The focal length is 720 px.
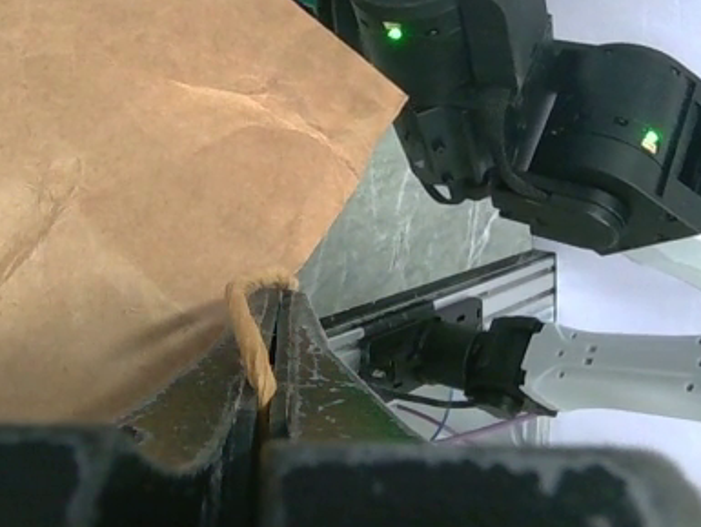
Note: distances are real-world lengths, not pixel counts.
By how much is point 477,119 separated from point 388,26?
6.2cm

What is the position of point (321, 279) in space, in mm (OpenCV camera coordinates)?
(-26, 14, 619)

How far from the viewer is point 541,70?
31.0 centimetres

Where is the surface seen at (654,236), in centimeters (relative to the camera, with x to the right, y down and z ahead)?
(12.8, -1.2, 30.7)

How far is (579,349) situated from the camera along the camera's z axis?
584 millimetres

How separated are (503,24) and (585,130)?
6.4 centimetres

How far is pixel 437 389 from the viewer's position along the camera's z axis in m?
0.766

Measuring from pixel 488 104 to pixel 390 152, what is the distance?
1.253ft

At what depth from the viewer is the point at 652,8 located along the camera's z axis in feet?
2.650

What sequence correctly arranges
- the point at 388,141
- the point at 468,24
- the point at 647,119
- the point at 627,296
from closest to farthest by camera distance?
the point at 468,24, the point at 647,119, the point at 388,141, the point at 627,296

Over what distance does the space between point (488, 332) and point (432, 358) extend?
0.059 meters

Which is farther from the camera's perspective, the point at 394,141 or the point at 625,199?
the point at 394,141

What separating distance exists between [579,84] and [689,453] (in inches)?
28.44

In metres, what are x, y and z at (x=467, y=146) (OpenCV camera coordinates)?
(0.052, -0.052, 0.320)

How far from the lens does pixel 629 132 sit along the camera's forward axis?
0.288 m

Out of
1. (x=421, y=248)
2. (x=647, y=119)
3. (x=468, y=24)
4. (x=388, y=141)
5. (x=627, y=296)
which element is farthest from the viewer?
(x=627, y=296)

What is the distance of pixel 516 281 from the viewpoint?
88.1cm

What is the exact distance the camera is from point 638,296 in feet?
2.927

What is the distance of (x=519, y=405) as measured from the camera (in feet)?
2.093

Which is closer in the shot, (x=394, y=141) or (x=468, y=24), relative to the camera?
(x=468, y=24)

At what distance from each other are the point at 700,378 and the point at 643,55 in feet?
0.895

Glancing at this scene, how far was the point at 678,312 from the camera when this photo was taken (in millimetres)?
865

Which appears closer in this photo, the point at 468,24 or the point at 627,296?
the point at 468,24
